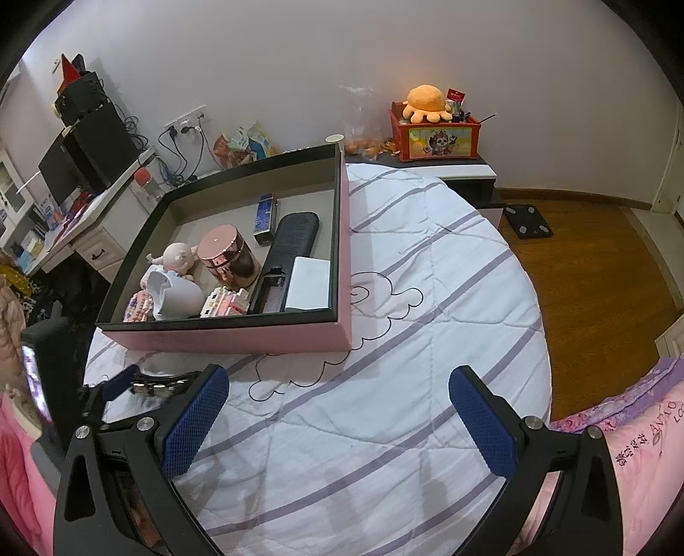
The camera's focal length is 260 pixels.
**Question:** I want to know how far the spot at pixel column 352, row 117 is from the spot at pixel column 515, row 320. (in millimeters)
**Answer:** 952mm

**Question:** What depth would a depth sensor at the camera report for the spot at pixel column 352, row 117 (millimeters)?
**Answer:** 831mm

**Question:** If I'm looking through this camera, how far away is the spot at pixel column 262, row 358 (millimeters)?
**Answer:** 198mm

